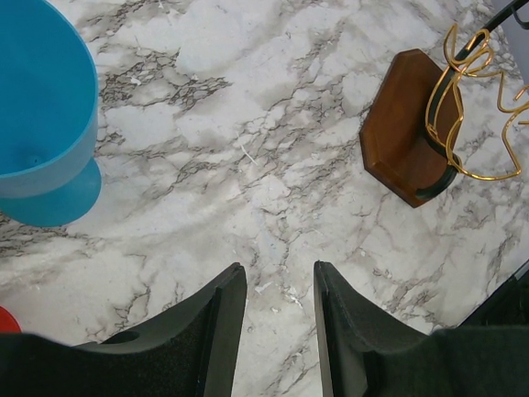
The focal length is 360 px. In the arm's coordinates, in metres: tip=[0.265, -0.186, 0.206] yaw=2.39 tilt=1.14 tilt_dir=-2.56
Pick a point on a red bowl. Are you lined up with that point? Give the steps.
Red bowl: pixel (11, 323)
Where the gripper would land if lowered vertically: (187, 287)
Offset right in the image ≈ -0.122 m
Offset up in the image ≈ -0.028 m
Image right, in the arm's axes = (cos(yaw), sin(yaw)) = (cos(2.39), sin(2.39)) = (-0.731, 0.683)
Image up, in the arm's axes = (-sin(yaw), cos(yaw)) = (-0.683, -0.731)
Move = offset right × image right + offset up × image up = -0.122 × (-0.731, 0.683) + (-0.028) × (-0.683, -0.731) = (0.108, -0.063) m
Target = tip + move = (0.265, -0.186) + (0.108, -0.063) = (0.373, -0.249) m
Length of the move = √(0.108² + (-0.063)²) = 0.125 m
Lined up (within 0.02 m)? 0.125 ≥ 0.02, so no
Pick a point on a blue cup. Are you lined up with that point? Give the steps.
Blue cup: pixel (49, 173)
Where the gripper would land if lowered vertically: (187, 287)
Offset right in the image ≈ -0.089 m
Offset up in the image ≈ 0.040 m
Image right, in the arm's axes = (cos(yaw), sin(yaw)) = (cos(2.39), sin(2.39)) = (-0.731, 0.683)
Image up, in the arm's axes = (-sin(yaw), cos(yaw)) = (-0.683, -0.731)
Move = offset right × image right + offset up × image up = -0.089 × (-0.731, 0.683) + 0.040 × (-0.683, -0.731) = (0.038, -0.090) m
Target = tip + move = (0.265, -0.186) + (0.038, -0.090) = (0.303, -0.276) m
Length of the move = √(0.038² + (-0.090)²) = 0.098 m
Lined up (within 0.02 m)? 0.098 ≥ 0.02, so no
